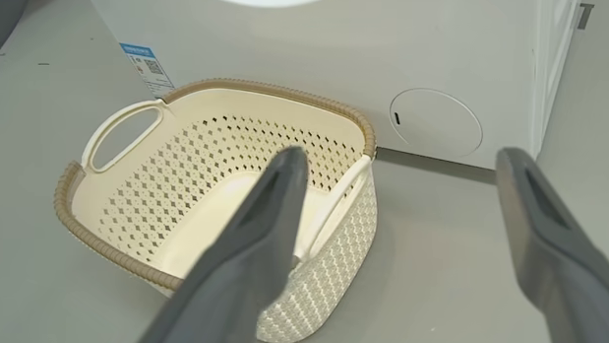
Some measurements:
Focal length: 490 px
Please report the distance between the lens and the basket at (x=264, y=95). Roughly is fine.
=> about 0.56 m
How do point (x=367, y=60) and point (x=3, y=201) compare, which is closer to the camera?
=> point (x=367, y=60)
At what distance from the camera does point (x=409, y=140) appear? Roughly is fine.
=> about 0.56 m
